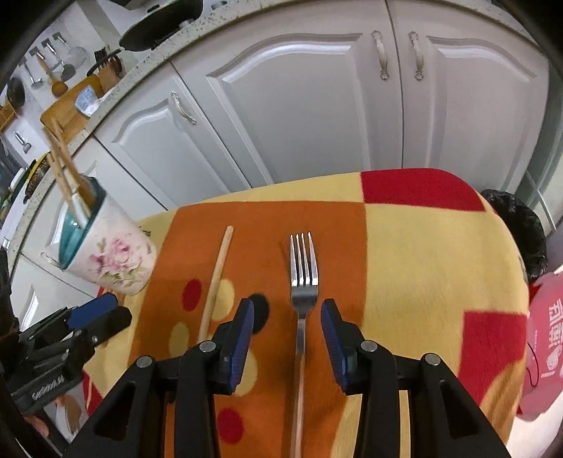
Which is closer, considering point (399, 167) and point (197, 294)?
point (197, 294)

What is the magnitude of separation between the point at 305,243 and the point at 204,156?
1.694 feet

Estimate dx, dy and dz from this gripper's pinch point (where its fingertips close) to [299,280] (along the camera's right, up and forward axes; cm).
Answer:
(1.2, 1.1, 4.8)

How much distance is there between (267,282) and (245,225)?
0.075m

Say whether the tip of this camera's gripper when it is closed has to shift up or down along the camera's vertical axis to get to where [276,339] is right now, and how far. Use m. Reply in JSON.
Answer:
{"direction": "down", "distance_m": 0.035}

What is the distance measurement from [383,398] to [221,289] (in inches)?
7.04

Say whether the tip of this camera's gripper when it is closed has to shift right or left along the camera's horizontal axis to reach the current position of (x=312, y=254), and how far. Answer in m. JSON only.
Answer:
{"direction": "right", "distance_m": 0.023}

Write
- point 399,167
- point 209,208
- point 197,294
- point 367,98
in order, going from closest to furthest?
point 197,294, point 209,208, point 367,98, point 399,167

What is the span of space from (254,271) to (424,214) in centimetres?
16.9

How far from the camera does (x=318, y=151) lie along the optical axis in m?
0.494

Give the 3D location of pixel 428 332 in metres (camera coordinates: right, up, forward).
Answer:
(0.106, -0.060, 0.125)

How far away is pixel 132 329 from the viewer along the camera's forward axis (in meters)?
0.222

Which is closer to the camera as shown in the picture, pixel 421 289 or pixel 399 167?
pixel 421 289

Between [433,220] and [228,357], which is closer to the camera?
[228,357]

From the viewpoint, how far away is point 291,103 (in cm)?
38.5

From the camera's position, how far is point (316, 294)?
0.554 feet

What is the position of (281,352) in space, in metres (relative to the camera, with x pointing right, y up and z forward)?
(-0.002, -0.080, 0.157)

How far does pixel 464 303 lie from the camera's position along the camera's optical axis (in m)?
0.121

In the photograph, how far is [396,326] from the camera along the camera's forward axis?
0.137 meters

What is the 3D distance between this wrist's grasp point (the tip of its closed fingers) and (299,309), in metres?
0.041

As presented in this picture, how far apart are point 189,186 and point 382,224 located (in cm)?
70.0

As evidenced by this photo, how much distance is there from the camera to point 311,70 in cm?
30.8

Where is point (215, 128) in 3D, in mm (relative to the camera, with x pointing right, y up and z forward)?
(-173, 308, 469)

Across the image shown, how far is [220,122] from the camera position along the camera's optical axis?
451 mm

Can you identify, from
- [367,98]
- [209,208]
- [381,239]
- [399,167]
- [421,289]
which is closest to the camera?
[421,289]

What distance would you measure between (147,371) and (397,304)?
0.160 metres

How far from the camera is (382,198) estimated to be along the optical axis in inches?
7.50
